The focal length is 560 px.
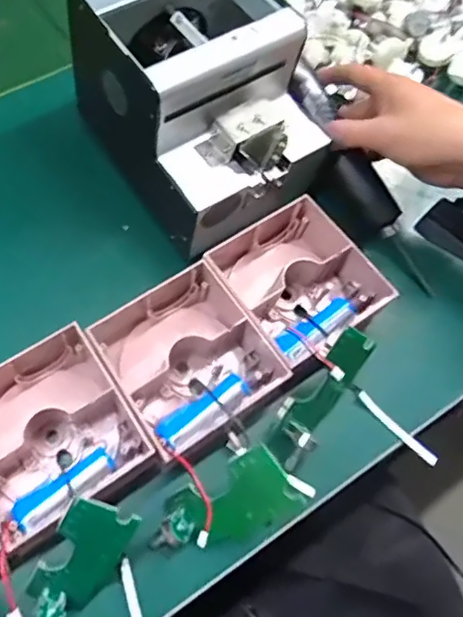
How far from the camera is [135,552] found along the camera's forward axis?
37.6 cm

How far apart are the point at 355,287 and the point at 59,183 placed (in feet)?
0.854

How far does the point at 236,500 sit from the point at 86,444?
4.09 inches

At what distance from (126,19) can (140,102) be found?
8.5cm

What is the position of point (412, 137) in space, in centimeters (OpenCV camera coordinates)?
(12.9, -13.0, 42.6)

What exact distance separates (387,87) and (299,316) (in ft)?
0.629

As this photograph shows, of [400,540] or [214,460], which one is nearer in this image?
[214,460]

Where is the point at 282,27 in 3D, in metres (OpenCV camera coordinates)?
(0.034, -0.196, 0.374)

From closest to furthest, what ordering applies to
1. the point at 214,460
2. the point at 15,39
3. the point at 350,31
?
the point at 214,460 < the point at 15,39 < the point at 350,31

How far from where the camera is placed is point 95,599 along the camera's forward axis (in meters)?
0.363

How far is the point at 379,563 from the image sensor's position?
1.705 feet

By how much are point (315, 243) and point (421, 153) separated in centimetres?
10.3

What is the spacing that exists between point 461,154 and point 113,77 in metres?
0.254

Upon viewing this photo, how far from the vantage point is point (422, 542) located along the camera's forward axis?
54.5 centimetres

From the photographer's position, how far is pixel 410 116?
42.0 centimetres

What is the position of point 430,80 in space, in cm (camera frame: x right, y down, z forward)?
(19.2, -23.2, 57.1)

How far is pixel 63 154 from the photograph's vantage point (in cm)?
46.5

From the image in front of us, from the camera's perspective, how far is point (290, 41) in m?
0.377

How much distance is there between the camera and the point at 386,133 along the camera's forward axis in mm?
430

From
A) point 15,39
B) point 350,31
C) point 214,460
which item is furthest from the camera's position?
point 350,31

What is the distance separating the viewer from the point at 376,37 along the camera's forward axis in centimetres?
55.6
